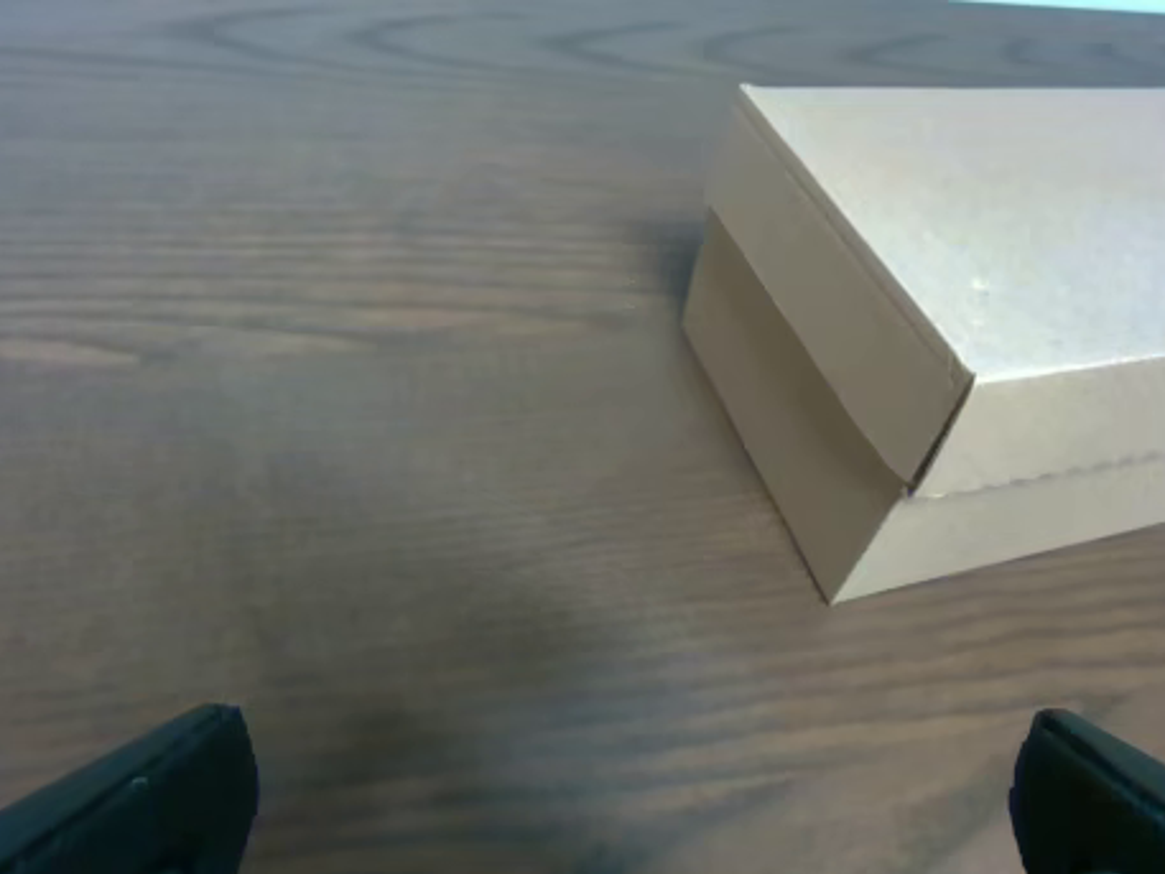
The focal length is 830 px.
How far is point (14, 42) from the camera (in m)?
0.40
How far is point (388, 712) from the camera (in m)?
0.22
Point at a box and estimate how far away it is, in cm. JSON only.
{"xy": [1049, 314], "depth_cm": 20.0}
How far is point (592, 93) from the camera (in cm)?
45.2
